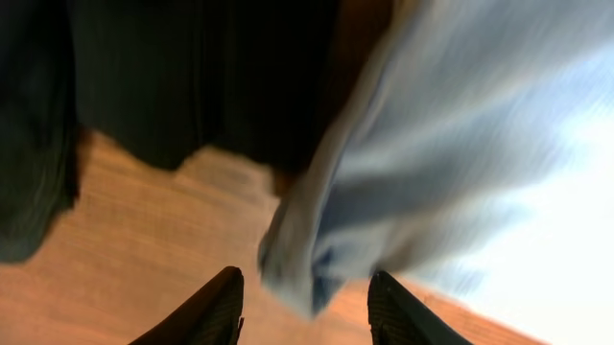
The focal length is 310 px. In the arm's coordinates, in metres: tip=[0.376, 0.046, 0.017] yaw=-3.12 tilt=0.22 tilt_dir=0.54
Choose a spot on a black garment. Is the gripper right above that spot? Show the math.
Black garment: pixel (197, 73)
Spot straight below the gripper: (310, 261)
Offset right in the image: about -0.024 m
Offset up in the image: about 0.062 m
Image right, in the arm's axes = (cos(yaw), sin(yaw)) = (cos(-3.12), sin(-3.12)) = (-1.000, -0.022)
Image up, in the arm's axes = (-sin(yaw), cos(yaw)) = (0.022, -1.000)
Move = offset right * image right + offset up * image up = -0.024 * (-1.000, -0.022) + 0.062 * (0.022, -1.000) = (0.025, -0.061) m
Target = tip + move = (0.376, 0.046) + (0.025, -0.061) = (0.401, -0.015) m
Length of the move = sqrt(0.025^2 + (-0.061)^2) = 0.066 m
Lined up (within 0.02 m)? 0.066 >= 0.02, so no
